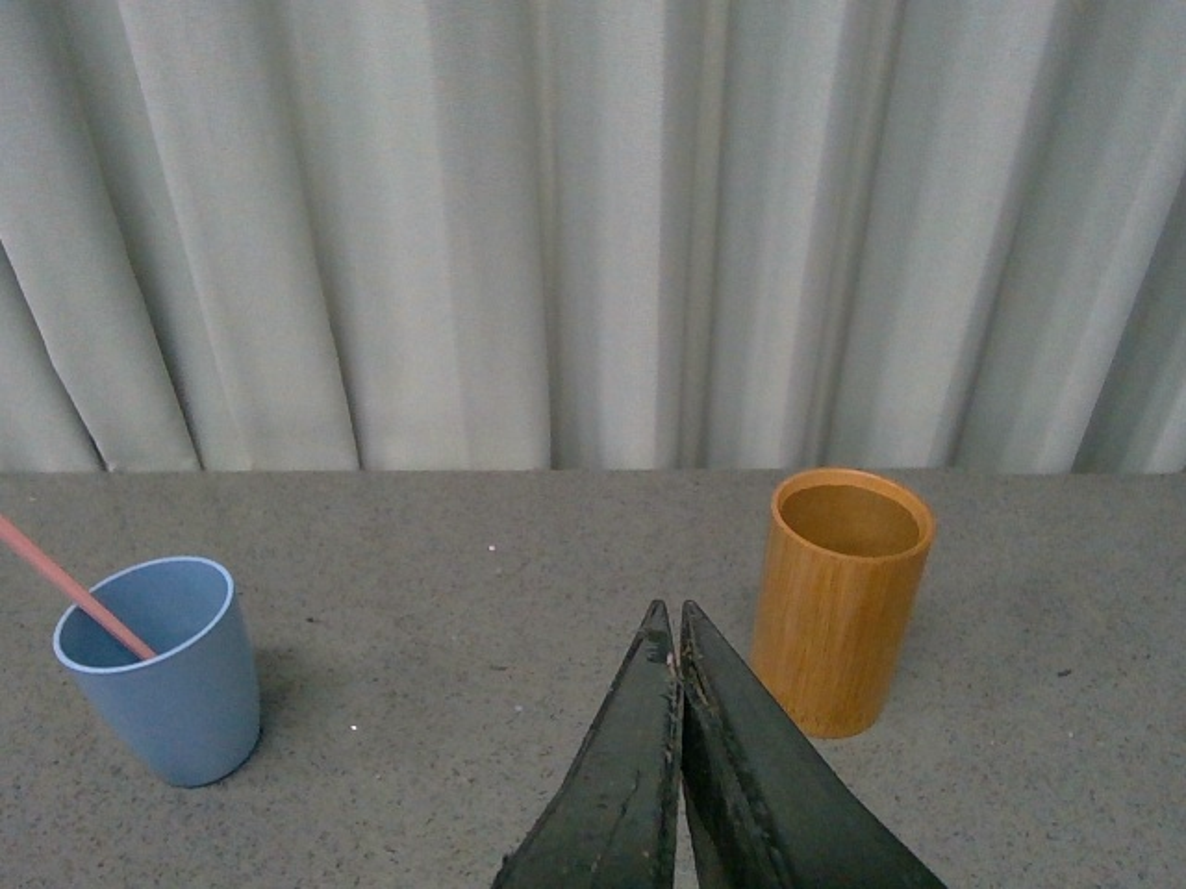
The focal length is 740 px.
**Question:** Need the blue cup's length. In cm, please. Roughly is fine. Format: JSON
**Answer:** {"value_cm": 12}

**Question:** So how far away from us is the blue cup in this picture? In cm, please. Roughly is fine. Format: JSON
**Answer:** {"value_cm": 34}

